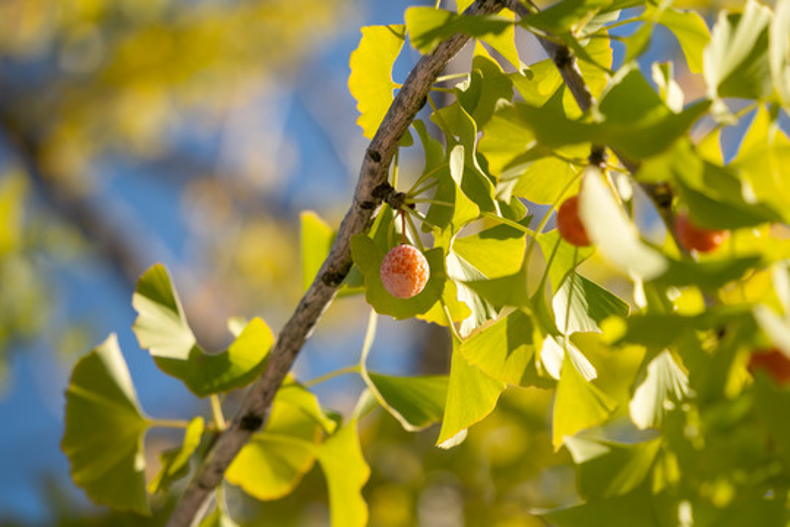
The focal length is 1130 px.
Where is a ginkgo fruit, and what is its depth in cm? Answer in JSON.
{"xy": [698, 234], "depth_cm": 48.0}
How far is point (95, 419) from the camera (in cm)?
69.3
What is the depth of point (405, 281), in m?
0.548
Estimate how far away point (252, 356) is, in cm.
65.4
